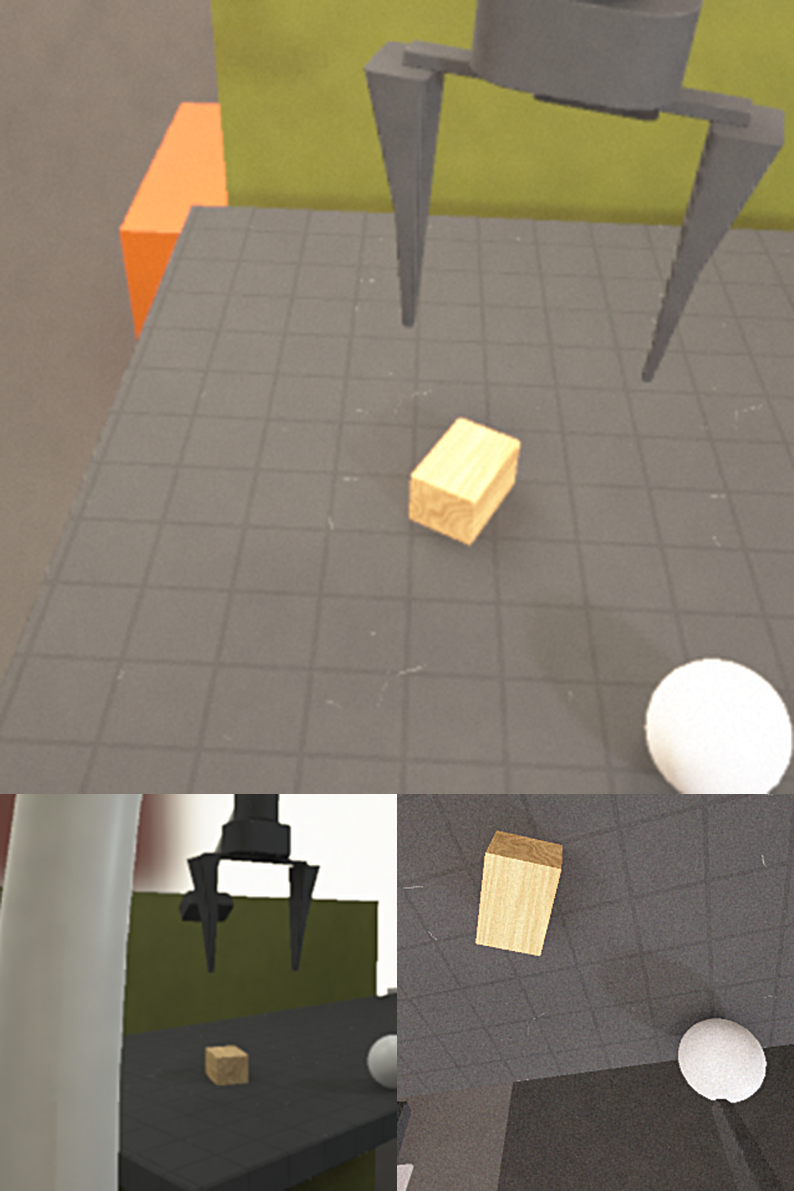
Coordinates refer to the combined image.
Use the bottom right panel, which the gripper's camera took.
Which one is more distant from the lens: the ball at pixel (722, 1059) or the block at pixel (518, 892)?
[A] the block [B] the ball
B

From this vantage point, how far off is the surface at (480, 1019)?
[A] 0.616 meters [B] 1.354 meters [C] 0.280 meters
C

What is the depth value of the surface at (650, 1043)?
[A] 0.550 meters [B] 0.979 meters [C] 0.173 meters [D] 0.309 meters
D

So how far away from us is the surface at (416, 820) in this picture?
[A] 0.086 meters [B] 0.171 meters
B

Estimate how far from the lens the surface at (528, 980) is.
[A] 0.954 meters [B] 0.395 meters [C] 0.254 meters [D] 0.614 meters
C

How much distance separates the camera from the surface at (612, 1156)?
[A] 0.603 meters [B] 0.369 meters [C] 0.985 meters [D] 1.609 meters
A

Could you estimate how far the surface at (569, 1172) is from the camera?
[A] 0.597 meters [B] 4.841 meters [C] 1.200 meters [D] 2.410 meters
A

Say the depth of the surface at (676, 1002).
[A] 0.098 meters [B] 0.165 meters [C] 0.465 meters [D] 0.277 meters
D

